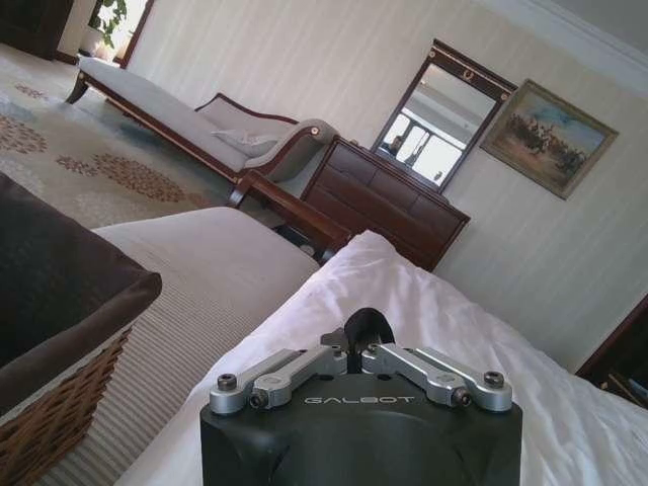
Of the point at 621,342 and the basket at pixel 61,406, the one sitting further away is the point at 621,342.
